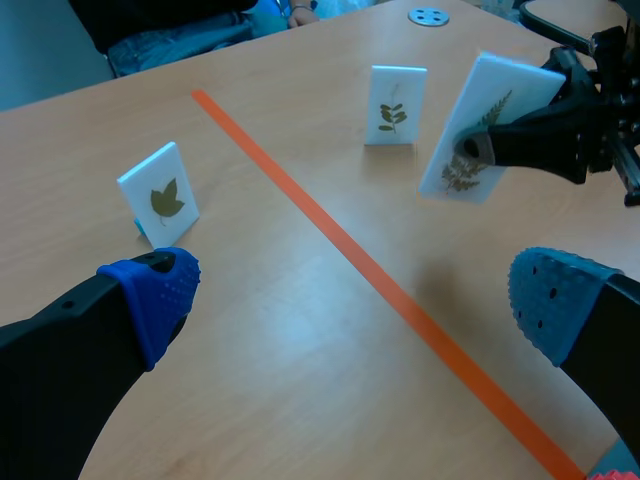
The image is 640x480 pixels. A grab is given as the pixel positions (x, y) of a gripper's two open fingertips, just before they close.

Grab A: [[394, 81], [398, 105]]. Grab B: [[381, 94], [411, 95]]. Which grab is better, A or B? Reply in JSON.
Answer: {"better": "A", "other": "too_narrow"}

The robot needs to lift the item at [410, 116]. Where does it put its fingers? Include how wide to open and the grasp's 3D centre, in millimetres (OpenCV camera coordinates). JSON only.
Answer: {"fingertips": [[356, 91], [435, 96]], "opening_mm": 90, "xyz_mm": [82, -174, 443]}

